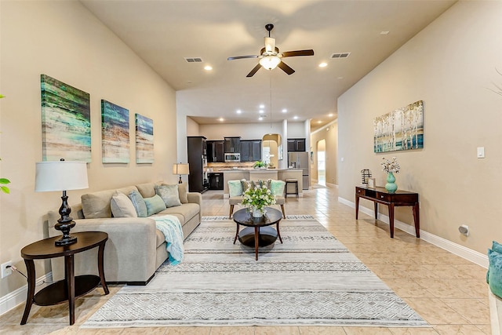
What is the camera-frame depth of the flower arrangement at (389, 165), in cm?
355.1
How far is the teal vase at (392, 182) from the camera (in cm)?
341.6
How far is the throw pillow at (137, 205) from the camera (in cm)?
288.9
